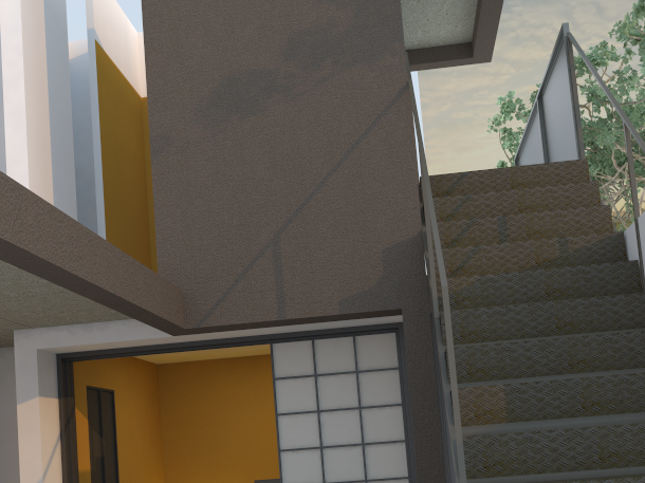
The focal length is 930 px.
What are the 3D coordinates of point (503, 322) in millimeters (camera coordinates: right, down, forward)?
(957, 431, 4924)

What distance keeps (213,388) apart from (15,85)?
384 centimetres

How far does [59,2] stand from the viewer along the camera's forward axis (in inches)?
311

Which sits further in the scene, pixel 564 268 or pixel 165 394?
pixel 165 394

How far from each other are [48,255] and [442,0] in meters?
6.10

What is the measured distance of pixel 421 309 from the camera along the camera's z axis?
19.5 ft

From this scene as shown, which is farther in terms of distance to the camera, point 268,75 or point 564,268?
point 268,75

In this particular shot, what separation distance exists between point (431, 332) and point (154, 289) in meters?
1.93

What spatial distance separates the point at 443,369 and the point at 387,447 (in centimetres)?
197

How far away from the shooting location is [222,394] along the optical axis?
371 inches

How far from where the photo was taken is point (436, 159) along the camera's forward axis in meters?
18.9

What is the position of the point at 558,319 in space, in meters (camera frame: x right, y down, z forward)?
(1.24, 0.41, 4.90)

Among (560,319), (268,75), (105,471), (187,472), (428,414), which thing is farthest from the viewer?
(187,472)

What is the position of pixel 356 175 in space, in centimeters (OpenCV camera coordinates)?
(22, -42, 617)

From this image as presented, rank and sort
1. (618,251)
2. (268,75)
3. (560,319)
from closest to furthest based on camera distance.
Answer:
1. (560,319)
2. (618,251)
3. (268,75)

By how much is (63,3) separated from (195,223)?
2890mm

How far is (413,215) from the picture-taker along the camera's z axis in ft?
19.9

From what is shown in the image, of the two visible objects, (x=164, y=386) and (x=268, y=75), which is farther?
(x=164, y=386)

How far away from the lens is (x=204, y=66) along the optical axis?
253 inches

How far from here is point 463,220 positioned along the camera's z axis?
5801mm

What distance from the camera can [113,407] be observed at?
26.2 ft

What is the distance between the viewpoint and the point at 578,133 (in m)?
6.54

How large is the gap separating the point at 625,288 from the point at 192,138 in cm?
294
